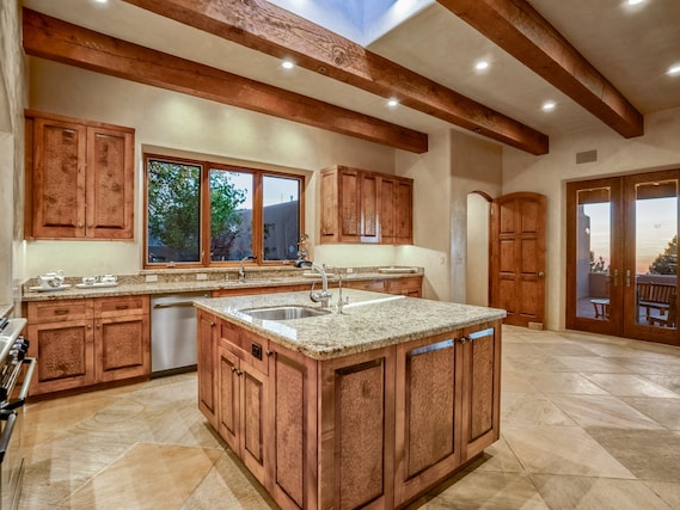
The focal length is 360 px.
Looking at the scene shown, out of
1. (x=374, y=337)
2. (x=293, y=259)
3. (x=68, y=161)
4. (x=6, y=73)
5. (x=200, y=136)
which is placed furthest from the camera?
(x=293, y=259)

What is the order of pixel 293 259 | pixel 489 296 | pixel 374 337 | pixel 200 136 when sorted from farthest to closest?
pixel 489 296
pixel 293 259
pixel 200 136
pixel 374 337

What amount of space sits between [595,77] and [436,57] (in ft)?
5.72

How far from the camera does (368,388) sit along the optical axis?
1.57m

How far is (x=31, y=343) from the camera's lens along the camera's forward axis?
2887mm

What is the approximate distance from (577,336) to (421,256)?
8.53 ft

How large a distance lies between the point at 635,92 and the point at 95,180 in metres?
6.01

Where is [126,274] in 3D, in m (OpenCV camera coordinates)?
(-2.35, 0.21, 3.87)

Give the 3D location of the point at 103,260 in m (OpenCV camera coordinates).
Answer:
(-2.52, 0.06, 3.75)

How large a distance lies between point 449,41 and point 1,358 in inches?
147

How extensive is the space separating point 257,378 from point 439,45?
10.5ft

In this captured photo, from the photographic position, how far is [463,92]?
4.30 meters

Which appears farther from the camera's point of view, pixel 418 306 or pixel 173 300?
pixel 173 300

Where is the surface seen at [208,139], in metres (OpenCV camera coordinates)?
(-1.61, -1.42, 4.33)

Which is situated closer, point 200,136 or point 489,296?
point 200,136

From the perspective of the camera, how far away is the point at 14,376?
1.55 meters

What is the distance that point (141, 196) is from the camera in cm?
398

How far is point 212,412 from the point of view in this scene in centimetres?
242

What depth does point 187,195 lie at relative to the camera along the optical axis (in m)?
4.40

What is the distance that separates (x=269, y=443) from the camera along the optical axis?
1735mm

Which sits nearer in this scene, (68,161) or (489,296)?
(68,161)

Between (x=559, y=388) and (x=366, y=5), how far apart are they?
3.98 metres

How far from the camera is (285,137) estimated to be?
501 cm
